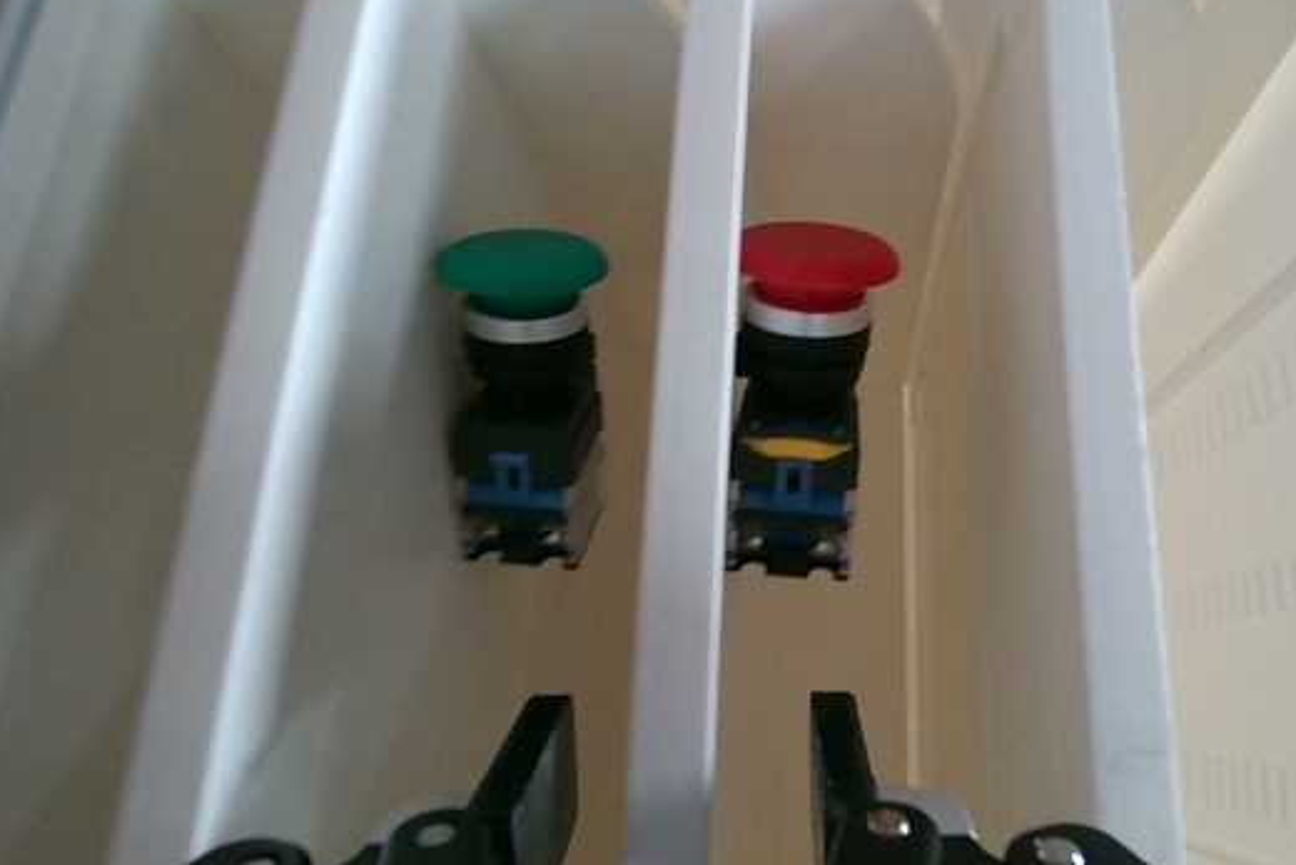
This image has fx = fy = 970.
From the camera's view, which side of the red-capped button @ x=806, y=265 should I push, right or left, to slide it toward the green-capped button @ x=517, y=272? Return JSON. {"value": "right"}
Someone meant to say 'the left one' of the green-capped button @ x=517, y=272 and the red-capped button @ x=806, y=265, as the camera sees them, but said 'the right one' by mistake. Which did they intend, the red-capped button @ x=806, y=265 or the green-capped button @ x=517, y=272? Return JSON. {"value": "the green-capped button"}
